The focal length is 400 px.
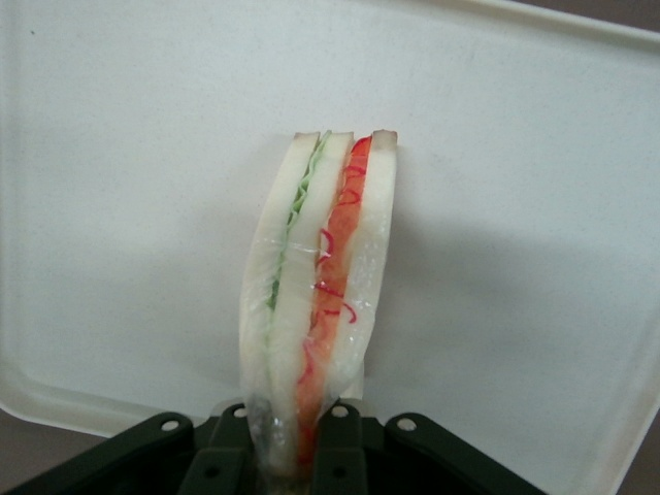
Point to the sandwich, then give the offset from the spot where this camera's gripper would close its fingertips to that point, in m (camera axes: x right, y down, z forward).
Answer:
[315,299], offset (0.006, -0.037, -0.034)

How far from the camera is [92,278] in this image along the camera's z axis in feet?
0.734

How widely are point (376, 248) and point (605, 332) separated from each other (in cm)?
16.0

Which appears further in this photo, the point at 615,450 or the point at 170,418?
the point at 615,450

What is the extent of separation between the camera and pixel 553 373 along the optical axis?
0.732 feet

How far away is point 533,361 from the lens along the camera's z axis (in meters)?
0.222

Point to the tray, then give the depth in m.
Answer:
(135, 206), 0.211 m

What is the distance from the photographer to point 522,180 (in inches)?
7.74

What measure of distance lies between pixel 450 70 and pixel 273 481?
181 millimetres

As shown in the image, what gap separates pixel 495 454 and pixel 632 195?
164 millimetres

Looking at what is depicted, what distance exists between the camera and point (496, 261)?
0.208m

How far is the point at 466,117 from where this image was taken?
0.625 ft

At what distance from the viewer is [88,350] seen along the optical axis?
0.775 ft

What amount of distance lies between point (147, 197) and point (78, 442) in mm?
172

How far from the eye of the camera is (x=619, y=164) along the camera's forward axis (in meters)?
0.192

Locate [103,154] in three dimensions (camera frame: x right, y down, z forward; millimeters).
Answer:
(-118, -51, 205)

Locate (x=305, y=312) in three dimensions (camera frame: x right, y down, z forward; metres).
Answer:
(-0.009, 0.019, 0.128)

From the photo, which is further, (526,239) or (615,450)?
(615,450)

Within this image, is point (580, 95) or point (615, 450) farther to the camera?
point (615, 450)
